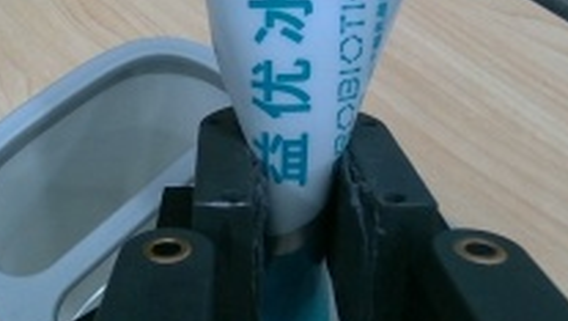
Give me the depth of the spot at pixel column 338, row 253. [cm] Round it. 9
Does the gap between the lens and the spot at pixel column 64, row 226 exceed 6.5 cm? yes
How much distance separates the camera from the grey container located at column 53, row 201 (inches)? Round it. 6
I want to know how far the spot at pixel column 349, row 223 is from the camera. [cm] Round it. 9
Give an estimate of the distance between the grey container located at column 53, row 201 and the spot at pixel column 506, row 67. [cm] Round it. 25
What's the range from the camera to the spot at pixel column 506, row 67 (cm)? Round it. 32
